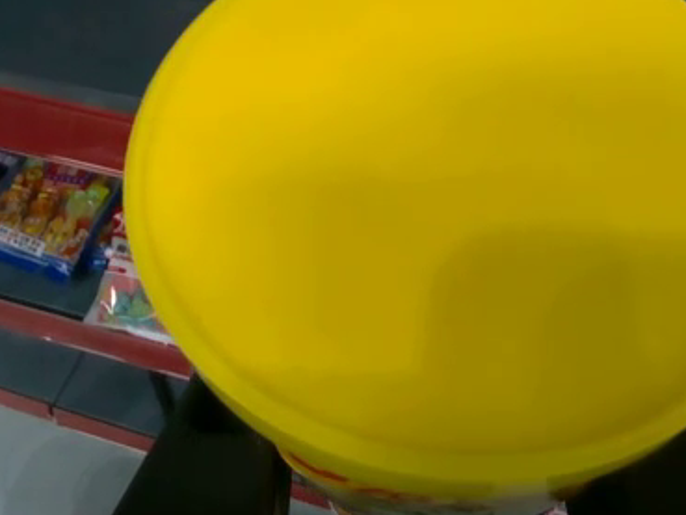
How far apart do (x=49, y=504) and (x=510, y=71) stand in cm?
129.7

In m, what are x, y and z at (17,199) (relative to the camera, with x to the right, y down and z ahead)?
(-0.424, -0.074, 0.818)

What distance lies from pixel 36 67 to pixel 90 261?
17.57 inches

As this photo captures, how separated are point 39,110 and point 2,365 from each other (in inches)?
38.40

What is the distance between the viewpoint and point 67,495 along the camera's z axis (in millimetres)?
1148

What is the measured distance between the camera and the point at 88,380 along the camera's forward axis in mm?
1151

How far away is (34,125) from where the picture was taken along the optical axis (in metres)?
0.375

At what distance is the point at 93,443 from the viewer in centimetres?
118.2

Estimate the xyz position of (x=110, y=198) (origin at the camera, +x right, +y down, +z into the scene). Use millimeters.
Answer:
(-304, -76, 818)

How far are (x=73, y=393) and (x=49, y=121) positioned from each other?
901mm

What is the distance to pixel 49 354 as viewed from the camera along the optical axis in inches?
46.43

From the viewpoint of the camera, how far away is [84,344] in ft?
2.566

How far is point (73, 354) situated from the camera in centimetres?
117.5

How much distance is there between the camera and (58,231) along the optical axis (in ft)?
2.595

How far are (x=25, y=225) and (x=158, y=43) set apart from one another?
0.506 m

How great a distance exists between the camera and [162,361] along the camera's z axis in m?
0.755

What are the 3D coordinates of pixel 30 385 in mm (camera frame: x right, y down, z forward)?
(-581, 240, 1155)
